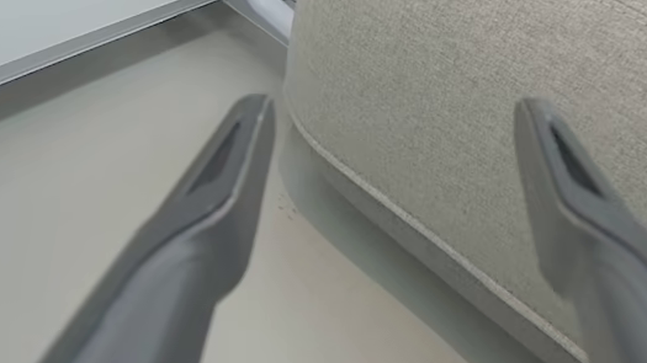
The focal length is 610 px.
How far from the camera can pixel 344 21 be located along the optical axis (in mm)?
395

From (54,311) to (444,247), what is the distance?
30.5 cm

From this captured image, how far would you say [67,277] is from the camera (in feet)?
1.702

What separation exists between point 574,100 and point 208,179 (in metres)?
0.269

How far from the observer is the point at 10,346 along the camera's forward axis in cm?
48.1

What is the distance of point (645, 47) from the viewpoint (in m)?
0.284

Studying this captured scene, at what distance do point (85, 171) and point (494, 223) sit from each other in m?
0.392

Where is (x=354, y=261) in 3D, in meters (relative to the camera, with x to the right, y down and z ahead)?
(0.029, 0.070, 0.557)

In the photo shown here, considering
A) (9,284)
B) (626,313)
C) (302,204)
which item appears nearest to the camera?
(626,313)

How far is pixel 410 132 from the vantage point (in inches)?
15.58

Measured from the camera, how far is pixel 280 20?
2.170 feet

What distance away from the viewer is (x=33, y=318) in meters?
0.495

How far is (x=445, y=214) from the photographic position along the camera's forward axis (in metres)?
0.412

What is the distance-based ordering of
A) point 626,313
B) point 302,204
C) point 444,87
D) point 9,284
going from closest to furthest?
point 626,313, point 444,87, point 9,284, point 302,204

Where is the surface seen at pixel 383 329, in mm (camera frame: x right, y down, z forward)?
(52, 121, 521)

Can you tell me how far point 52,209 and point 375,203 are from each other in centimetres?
29.0

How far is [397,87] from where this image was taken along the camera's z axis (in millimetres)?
384

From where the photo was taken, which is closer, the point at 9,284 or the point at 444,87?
the point at 444,87

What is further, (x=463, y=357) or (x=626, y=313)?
(x=463, y=357)

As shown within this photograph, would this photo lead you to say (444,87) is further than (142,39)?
No

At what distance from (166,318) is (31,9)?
1.817ft

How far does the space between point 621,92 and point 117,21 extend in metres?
0.500

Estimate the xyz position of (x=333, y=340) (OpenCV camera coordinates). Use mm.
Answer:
(10, 126, 510)
